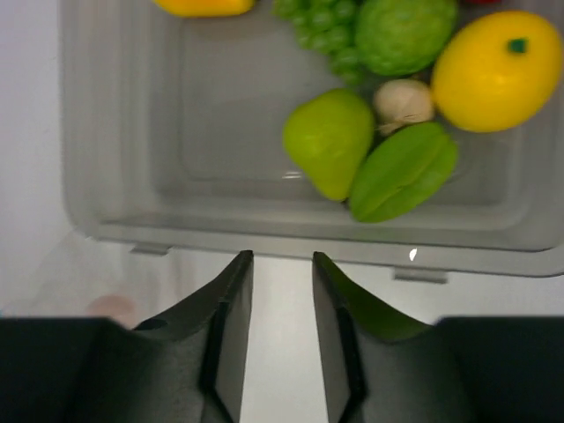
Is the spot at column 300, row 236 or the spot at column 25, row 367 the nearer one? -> The spot at column 25, row 367
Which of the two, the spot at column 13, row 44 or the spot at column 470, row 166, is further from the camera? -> The spot at column 13, row 44
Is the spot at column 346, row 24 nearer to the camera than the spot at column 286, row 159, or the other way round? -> The spot at column 346, row 24
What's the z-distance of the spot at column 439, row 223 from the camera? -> About 30.2 centimetres
